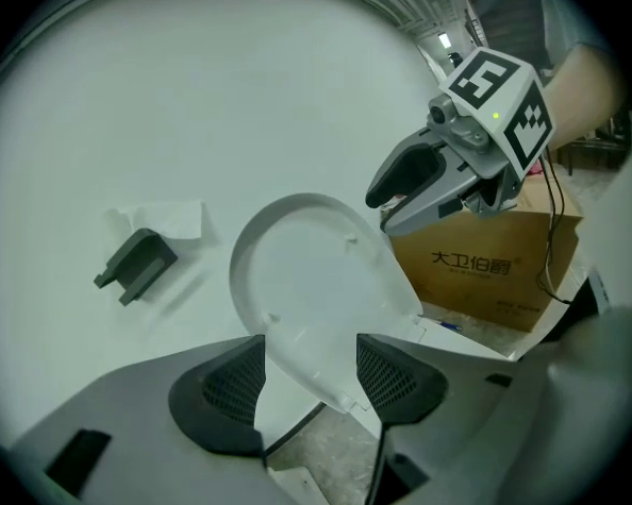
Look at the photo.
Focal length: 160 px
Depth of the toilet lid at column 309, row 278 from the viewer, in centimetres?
Roughly 34.5 cm

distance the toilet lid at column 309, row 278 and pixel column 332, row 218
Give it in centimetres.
Roughly 14.5 cm

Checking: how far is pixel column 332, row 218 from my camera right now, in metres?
Roughly 0.365 m

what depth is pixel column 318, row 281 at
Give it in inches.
Roughly 14.0 in

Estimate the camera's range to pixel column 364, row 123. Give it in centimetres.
Roughly 63.9 cm

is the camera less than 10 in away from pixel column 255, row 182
No

